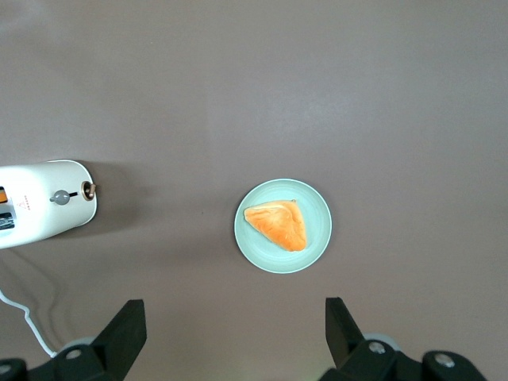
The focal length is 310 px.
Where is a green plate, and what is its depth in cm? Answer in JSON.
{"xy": [266, 251], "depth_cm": 64.3}
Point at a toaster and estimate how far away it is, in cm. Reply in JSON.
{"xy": [44, 209], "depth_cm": 47.9}
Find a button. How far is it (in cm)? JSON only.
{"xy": [59, 197], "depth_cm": 48.9}
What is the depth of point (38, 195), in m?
0.474
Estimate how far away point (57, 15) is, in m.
0.588
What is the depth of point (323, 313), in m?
0.675
